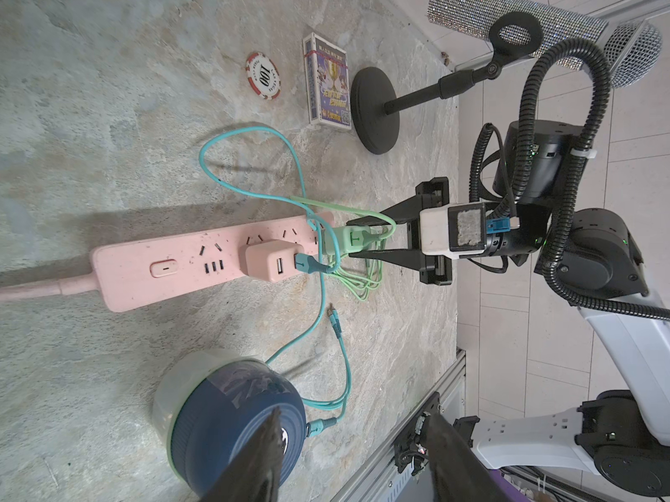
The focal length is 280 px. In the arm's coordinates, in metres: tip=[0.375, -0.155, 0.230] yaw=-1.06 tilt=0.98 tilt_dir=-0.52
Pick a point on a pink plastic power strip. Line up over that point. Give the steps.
Pink plastic power strip: pixel (149, 270)
Going straight down, the gripper lands at: (150, 326)
Error right in the image ≈ -0.008 m
Error up in the image ≈ 0.043 m
Image right, in the arm's axes = (cos(yaw), sin(yaw)) = (cos(-1.06), sin(-1.06)) = (0.489, -0.872)
Image up, in the arm's axes = (-sin(yaw), cos(yaw)) = (0.872, 0.489)
Move = error right × image right + error up × image up = -0.008 × (0.489, -0.872) + 0.043 × (0.872, 0.489) = (0.034, 0.028) m
Target = tip + move = (0.375, -0.155) + (0.034, 0.028) = (0.409, -0.127) m
Distance to move = √(0.034² + 0.028²) = 0.044 m
Lined up already (within 0.02 m)? 0.044 ≥ 0.02, so no
